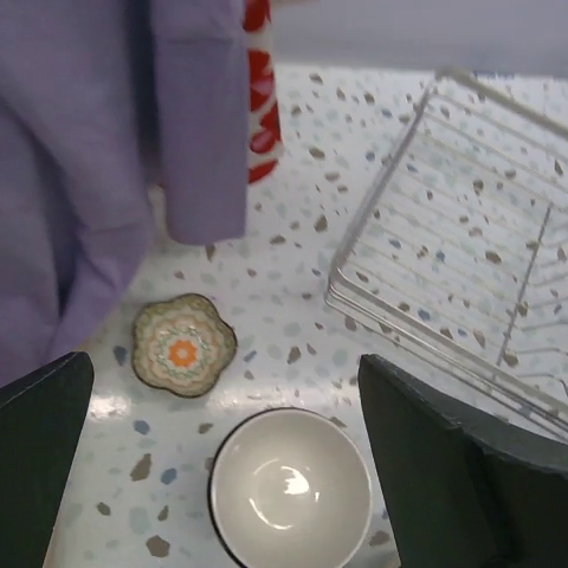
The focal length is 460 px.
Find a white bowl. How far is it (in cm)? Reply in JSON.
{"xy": [291, 482], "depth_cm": 38.5}
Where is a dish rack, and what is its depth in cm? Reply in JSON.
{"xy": [477, 257], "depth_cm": 55.9}
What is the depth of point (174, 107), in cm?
26.0
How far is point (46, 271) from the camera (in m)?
0.334
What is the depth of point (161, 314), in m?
0.453
